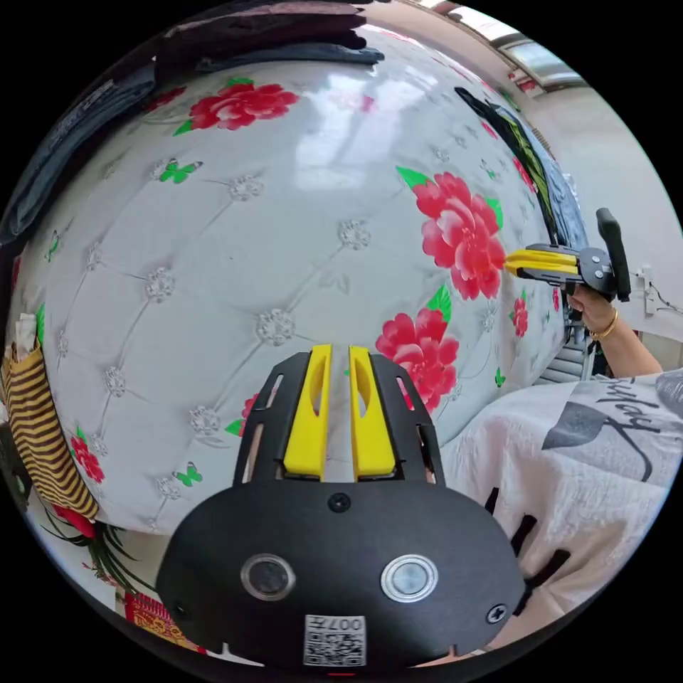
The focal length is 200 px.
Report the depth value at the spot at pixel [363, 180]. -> 195 millimeters.
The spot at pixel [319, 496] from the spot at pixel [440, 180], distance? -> 391 millimeters.
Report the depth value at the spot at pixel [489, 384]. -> 299 millimeters.
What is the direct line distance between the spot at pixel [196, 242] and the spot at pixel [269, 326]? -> 120 millimeters.
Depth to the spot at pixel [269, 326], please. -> 189 millimeters.
